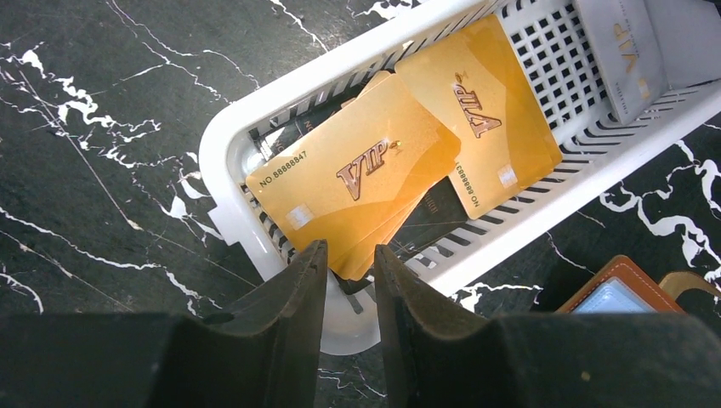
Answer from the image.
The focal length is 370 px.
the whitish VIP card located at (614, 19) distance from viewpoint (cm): 19.8
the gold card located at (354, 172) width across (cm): 5.3
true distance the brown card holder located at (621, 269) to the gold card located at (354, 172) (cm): 15.2
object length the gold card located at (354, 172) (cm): 8.8
